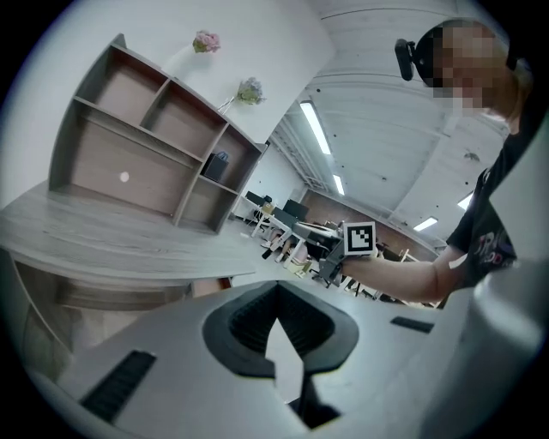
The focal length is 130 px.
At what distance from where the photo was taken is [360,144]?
2.032 metres

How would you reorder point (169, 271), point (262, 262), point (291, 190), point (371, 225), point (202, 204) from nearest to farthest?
point (371, 225) → point (169, 271) → point (202, 204) → point (262, 262) → point (291, 190)

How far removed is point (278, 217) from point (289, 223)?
1.028ft

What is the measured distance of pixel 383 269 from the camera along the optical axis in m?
0.227

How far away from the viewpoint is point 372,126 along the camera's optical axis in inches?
58.90

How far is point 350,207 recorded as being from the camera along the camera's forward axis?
474.9cm

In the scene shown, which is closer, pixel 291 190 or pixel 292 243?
pixel 292 243

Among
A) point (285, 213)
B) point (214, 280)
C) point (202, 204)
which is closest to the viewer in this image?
point (214, 280)

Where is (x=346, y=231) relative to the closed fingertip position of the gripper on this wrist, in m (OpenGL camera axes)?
(0.132, 0.032, -0.126)

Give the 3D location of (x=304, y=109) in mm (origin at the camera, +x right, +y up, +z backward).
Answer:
(392, 1535, -1451)

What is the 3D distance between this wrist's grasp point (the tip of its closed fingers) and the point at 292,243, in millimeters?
2721

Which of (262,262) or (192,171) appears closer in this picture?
(192,171)

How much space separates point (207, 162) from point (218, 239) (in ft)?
1.290

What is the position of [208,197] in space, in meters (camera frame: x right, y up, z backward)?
(-0.383, 0.127, -0.681)

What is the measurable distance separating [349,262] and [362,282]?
58 millimetres

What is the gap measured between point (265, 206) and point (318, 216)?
300.5 centimetres

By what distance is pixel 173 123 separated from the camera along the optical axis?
39.9 centimetres

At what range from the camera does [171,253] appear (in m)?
0.360

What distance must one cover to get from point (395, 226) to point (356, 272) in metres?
5.630

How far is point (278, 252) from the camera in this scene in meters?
2.985

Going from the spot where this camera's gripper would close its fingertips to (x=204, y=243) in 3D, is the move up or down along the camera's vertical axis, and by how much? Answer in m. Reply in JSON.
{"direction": "down", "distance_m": 0.054}

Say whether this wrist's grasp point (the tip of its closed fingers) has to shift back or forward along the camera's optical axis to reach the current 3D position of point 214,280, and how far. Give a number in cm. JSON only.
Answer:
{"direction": "forward", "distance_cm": 40.0}

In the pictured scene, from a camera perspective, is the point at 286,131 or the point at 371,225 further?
the point at 286,131

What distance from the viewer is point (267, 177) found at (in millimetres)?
4081

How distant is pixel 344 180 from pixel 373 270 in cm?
427.2

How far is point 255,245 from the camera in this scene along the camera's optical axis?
2713 millimetres

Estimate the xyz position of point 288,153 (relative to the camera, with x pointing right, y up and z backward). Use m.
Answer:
(0.413, 2.144, -3.858)
